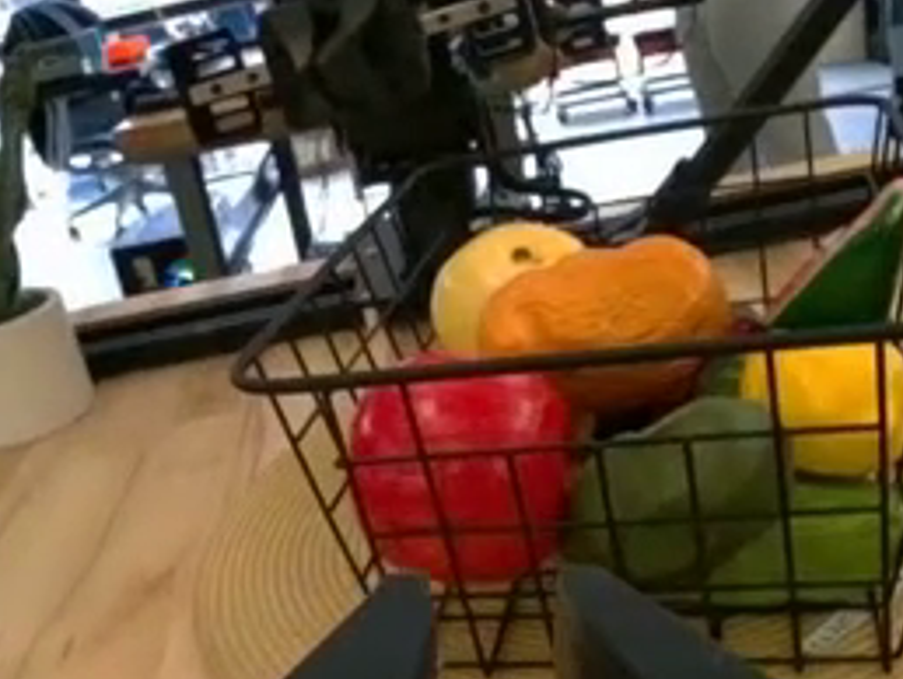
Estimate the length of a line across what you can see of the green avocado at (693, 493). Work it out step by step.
Physical size ≈ 6.0 cm
Edges: (575, 493), (775, 493)
Size in the image = 775 - 575 = 200 px
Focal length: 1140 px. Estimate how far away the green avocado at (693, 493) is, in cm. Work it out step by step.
Depth = focal length * physical size / size in the image = 1140 * 6.0 / 200 = 34.2 cm
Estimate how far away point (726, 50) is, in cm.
213.1
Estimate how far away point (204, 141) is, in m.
0.60
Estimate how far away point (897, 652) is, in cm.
35.6
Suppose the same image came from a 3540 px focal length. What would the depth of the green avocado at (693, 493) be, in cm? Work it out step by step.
Depth = focal length * physical size / size in the image = 3540 * 6.0 / 200 = 106.2 cm
